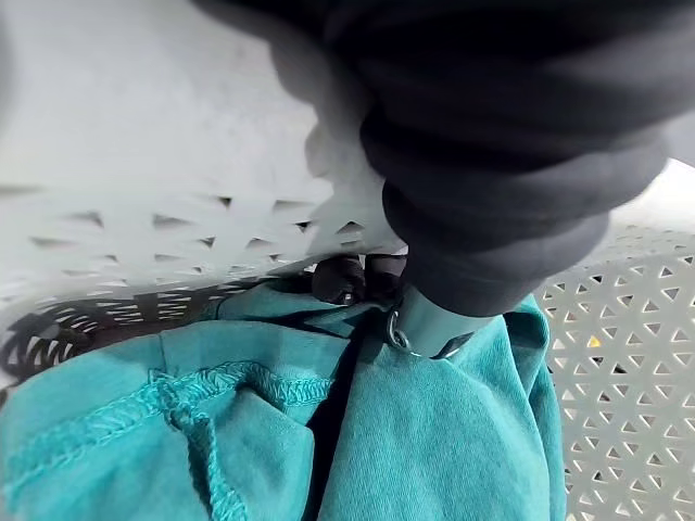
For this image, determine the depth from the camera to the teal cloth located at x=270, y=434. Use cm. 8.6cm
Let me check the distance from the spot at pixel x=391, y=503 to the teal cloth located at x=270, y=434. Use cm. 3.7cm
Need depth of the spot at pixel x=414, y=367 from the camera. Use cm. 9.9cm
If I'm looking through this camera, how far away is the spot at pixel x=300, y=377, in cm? 9.4cm
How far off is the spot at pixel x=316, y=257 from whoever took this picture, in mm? 98mm
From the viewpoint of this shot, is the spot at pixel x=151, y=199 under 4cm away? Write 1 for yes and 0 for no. 0
